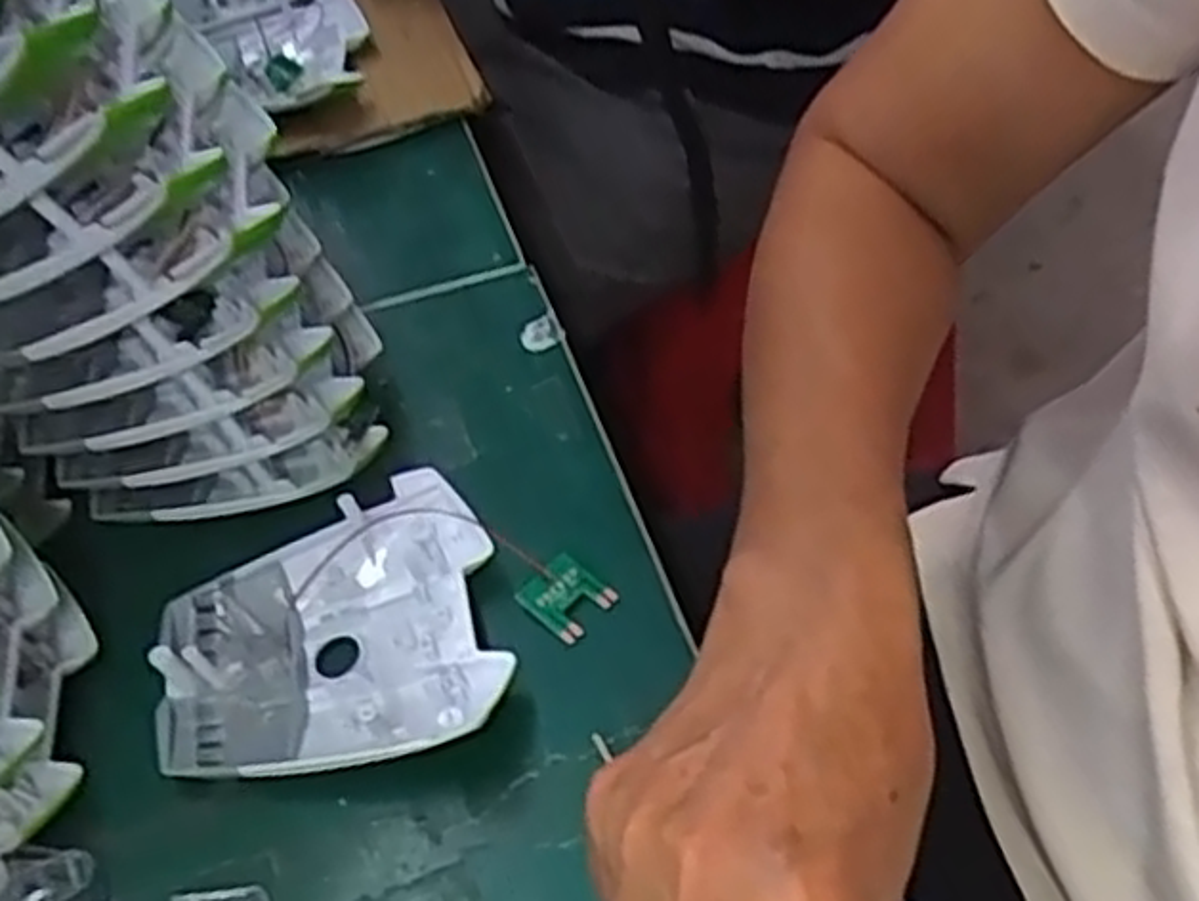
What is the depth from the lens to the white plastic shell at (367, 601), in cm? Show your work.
Edge pixels: (156, 733), (517, 661)
True size parallel to the image plane ≈ 11.9 cm
Size in pixels = √((517 − 156)² + (733 − 661)²) = 368 px
Focal length ≈ 1210 px
Distance = focal length × true size / size in pixels = 1210 × 11.9 / 368 = 39.1 cm
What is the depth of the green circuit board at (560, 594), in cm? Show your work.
Edge pixels: (527, 579), (584, 636)
True size parallel to the image plane ≈ 2.7 cm
Size in pixels = √((584 − 527)² + (636 − 579)²) = 81 px
Distance = focal length × true size / size in pixels = 1210 × 2.7 / 81 = 40.3 cm
